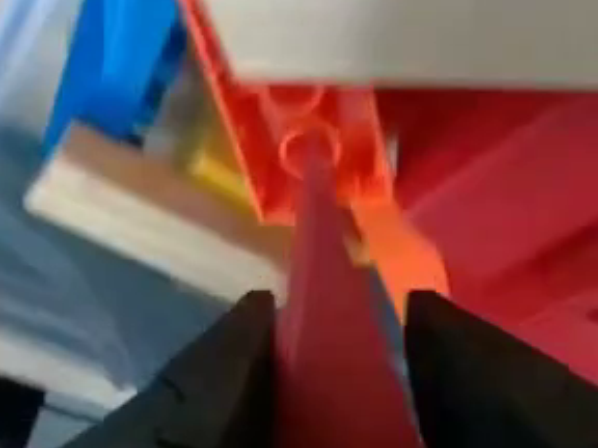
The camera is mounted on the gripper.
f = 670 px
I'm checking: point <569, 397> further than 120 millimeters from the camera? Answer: no
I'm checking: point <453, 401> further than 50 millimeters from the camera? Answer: yes
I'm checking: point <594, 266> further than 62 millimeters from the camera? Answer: yes
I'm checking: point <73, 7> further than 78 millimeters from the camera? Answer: yes
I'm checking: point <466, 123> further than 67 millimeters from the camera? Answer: yes
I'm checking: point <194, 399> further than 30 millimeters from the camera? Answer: yes
